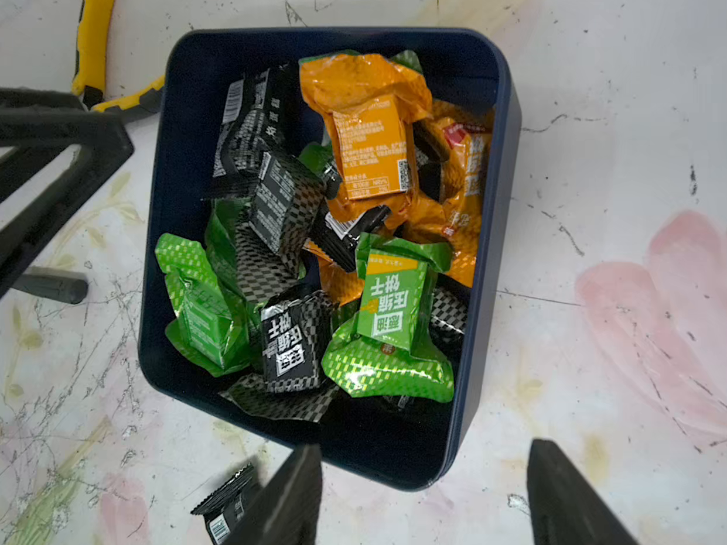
The surface at (419, 103) is at a depth of 17.7 cm.
From the lens, the surface at (77, 349) is about 37.1 cm away.
From the camera's viewpoint, the farther of the surface at (558, 543) and the surface at (157, 510) is the surface at (157, 510).
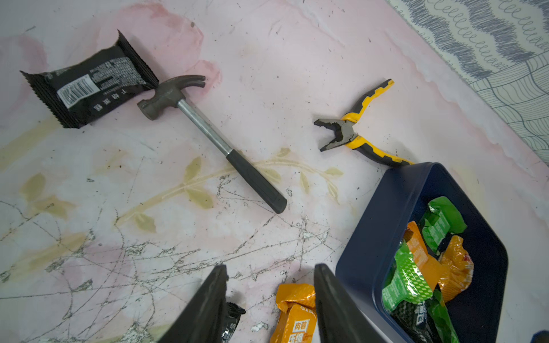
The surface at (492, 74) is at a depth of 41.7 cm.
From the lens, the surface at (46, 187) is about 15.0 cm away.
From the camera's viewpoint, the farther of the surface at (304, 27) and the surface at (54, 189) is the surface at (304, 27).
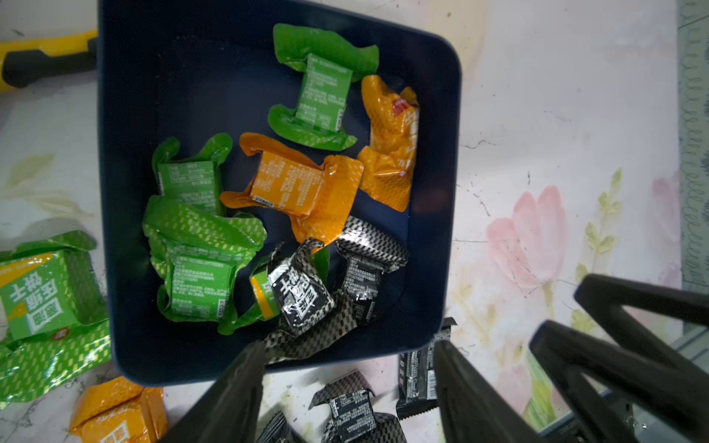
The surface at (219, 172) is at a depth of 16.3 cm.
From the lens, the surface at (519, 260) is about 25.9 cm away.
From the camera's viewpoint, the farther of the surface at (327, 38) and the surface at (549, 258) is the surface at (549, 258).
